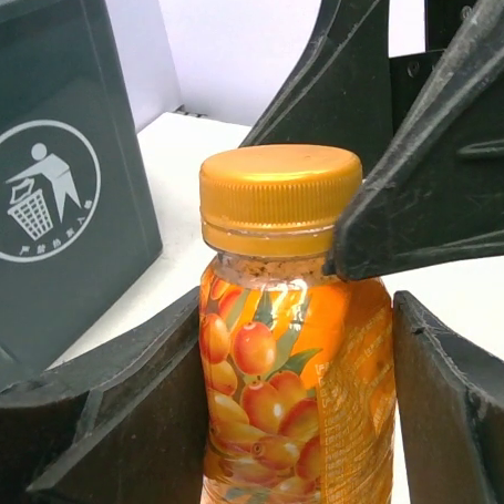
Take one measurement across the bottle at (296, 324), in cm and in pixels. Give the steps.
True size: about 4.7 cm
Opposite edges: (201, 324), (390, 324)
Apparent size = 390 - 201 = 189 px
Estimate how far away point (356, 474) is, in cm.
11.5
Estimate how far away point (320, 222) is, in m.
0.103
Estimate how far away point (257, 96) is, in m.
0.891
